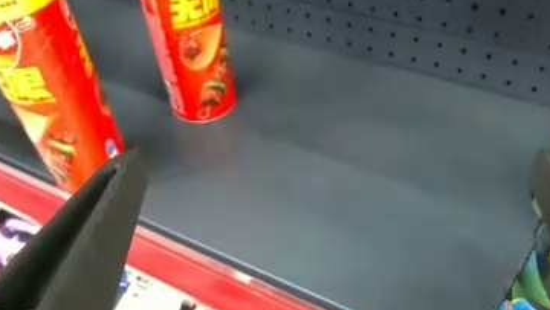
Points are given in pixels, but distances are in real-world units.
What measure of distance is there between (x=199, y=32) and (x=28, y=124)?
155 mm

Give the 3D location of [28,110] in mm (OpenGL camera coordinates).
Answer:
(-173, 30, -365)

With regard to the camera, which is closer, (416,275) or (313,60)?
(416,275)

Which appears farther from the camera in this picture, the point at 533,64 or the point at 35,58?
the point at 533,64

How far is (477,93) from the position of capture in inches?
20.27

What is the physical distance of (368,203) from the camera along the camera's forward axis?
1.363ft

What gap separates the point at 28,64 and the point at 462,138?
361mm

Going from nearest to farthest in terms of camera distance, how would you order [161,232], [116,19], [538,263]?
1. [538,263]
2. [161,232]
3. [116,19]

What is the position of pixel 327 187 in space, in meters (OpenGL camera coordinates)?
(0.045, -0.028, -0.432)

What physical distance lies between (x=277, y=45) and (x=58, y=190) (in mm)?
291

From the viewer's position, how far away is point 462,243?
0.379 metres

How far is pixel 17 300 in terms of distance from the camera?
3.20 inches

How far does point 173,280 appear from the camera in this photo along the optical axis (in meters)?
0.409

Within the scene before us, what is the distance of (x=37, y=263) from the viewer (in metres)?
0.087

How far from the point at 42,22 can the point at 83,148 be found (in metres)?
0.108

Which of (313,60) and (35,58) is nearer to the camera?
(35,58)

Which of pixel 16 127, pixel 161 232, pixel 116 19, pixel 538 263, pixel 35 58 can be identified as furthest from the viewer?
pixel 116 19

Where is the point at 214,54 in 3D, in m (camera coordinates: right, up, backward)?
(-0.054, 0.090, -0.462)

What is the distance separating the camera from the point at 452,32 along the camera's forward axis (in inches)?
19.74

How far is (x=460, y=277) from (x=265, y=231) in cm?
15.3

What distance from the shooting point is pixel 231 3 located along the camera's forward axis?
2.029ft

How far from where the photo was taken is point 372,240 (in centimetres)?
38.7

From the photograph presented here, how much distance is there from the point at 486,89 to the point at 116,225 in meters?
0.488
